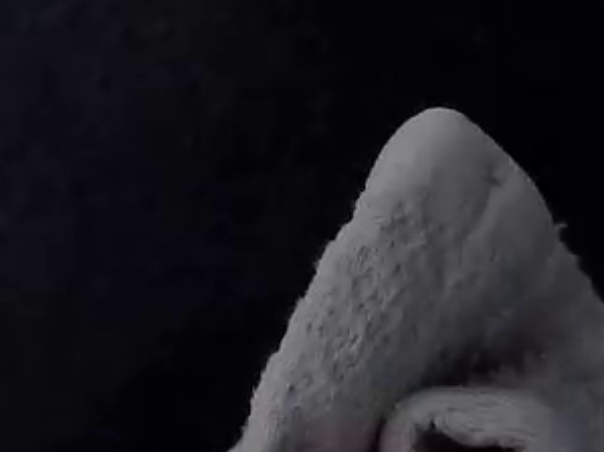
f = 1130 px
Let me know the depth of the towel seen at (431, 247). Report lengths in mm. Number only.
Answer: 137
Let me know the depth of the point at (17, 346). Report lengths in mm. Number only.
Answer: 268
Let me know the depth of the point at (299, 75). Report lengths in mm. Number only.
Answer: 267
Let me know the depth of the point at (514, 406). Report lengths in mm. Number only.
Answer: 133
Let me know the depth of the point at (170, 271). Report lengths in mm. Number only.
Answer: 255
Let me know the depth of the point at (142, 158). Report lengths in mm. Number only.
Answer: 278
